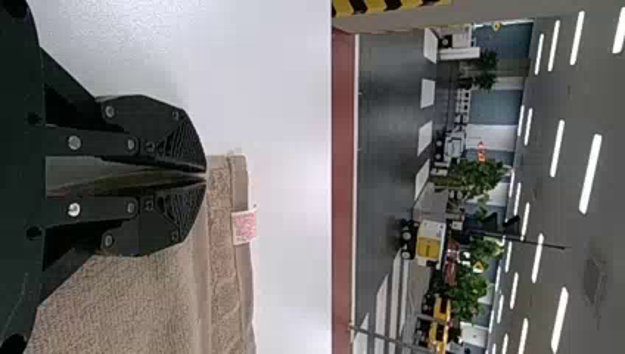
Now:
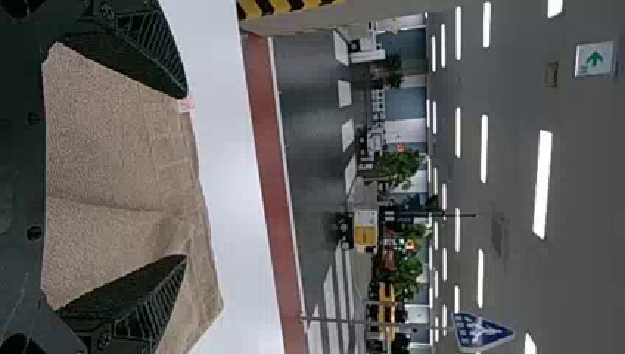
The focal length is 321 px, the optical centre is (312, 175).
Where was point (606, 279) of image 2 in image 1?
out of view
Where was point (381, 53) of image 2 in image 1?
[475, 51]
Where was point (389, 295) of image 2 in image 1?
[445, 312]
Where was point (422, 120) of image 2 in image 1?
[512, 127]
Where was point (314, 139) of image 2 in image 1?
[389, 142]
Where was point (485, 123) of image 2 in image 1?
[597, 145]
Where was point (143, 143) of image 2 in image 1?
[172, 313]
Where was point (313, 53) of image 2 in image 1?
[400, 50]
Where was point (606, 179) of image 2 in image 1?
out of view
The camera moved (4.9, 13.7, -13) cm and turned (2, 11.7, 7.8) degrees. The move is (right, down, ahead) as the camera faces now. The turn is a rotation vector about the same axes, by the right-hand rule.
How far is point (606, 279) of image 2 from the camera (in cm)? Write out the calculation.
Match in image 1: out of view, so can't triangulate
Estimated depth ~ 261.2 cm
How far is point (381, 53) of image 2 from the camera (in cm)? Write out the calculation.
Match in image 1: (475, 51)
Lens distortion: small
Without the rotation = (475, 51) rotated by (-2, -11.7, -7.8) degrees = (382, 57)
Parallax in y = 57 - 53 = 4 px, too small to triangulate
Estimated depth ~ 870.2 cm
